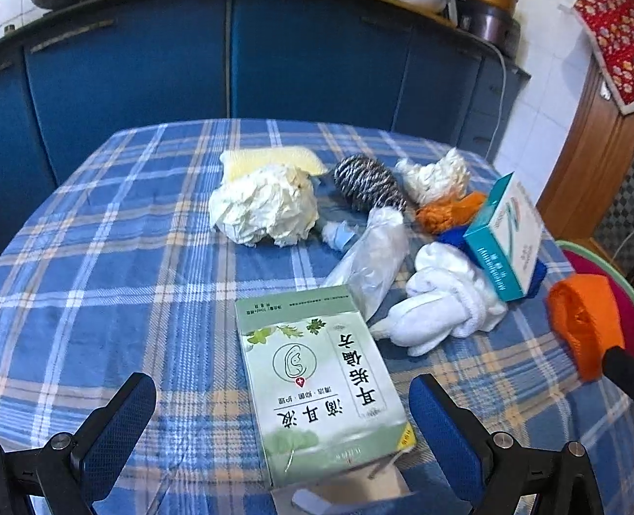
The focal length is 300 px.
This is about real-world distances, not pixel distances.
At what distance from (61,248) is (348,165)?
23.7 cm

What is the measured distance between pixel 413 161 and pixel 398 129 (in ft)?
1.83

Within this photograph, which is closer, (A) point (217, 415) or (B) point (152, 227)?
(A) point (217, 415)

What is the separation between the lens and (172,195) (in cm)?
22.9

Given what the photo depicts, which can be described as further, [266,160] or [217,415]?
[266,160]

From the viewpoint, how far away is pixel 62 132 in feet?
1.21

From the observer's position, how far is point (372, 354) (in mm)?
121

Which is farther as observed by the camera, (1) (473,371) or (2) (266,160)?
(2) (266,160)

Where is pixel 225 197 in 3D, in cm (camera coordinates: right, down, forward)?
(-5.4, -3.7, 17.5)

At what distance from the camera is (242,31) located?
439 mm

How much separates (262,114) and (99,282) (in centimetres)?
53.7

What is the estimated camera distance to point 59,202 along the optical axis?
220mm

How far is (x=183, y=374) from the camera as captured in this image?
0.421ft

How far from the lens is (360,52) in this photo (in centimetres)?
58.7

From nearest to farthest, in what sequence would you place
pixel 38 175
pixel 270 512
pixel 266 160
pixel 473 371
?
pixel 270 512 → pixel 473 371 → pixel 266 160 → pixel 38 175

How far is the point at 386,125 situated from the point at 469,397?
2.633 feet

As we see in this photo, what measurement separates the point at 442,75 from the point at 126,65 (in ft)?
2.73

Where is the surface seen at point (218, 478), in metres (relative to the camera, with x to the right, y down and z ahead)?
(-0.039, 0.091, 0.096)

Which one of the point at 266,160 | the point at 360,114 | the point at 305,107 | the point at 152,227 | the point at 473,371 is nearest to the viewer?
the point at 473,371

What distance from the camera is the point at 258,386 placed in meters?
0.11

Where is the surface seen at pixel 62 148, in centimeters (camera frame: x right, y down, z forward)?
(-46.2, -22.4, 38.7)

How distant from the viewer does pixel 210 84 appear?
49.2cm

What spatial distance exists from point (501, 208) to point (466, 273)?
0.154ft
